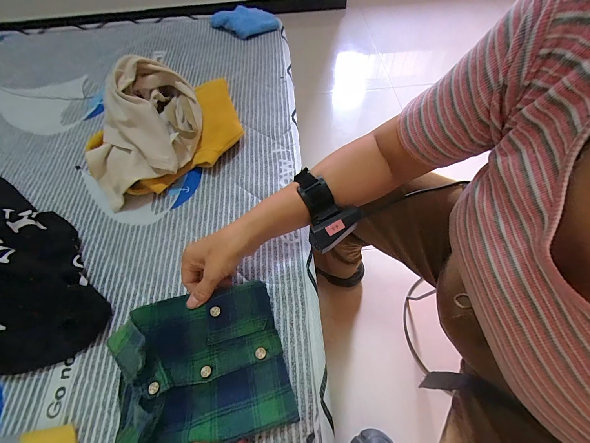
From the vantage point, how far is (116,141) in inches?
16.66

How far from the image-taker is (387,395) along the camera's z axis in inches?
25.84

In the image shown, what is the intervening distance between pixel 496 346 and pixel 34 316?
50.5 cm

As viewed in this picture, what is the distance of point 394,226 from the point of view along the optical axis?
1.330 ft

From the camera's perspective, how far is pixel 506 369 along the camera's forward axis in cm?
24.5

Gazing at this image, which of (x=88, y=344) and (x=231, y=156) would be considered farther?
(x=231, y=156)

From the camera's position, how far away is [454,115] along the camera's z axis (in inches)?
10.16

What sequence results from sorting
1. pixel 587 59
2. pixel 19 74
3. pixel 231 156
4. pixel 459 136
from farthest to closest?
pixel 19 74 → pixel 231 156 → pixel 459 136 → pixel 587 59

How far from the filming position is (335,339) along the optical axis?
2.377ft

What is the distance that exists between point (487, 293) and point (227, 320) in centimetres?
27.1

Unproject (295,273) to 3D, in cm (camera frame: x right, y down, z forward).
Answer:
(0.0, 7.2, 37.1)

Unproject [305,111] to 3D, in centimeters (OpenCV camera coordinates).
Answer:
(5.0, -55.1, 133.7)

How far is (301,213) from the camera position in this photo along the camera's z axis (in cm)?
32.7

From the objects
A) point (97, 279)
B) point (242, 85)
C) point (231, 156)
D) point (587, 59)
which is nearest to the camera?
point (587, 59)

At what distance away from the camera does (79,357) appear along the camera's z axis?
33.4 cm

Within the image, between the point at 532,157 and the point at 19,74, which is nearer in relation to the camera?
the point at 532,157

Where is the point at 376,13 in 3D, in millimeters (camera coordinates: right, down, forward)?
(519, -1331, 1704)

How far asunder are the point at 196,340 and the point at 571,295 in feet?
1.084

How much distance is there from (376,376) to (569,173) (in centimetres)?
65.7

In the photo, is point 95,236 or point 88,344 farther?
point 95,236

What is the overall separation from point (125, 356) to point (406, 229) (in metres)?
0.393

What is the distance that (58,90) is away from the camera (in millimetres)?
606

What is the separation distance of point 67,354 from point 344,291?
608 millimetres
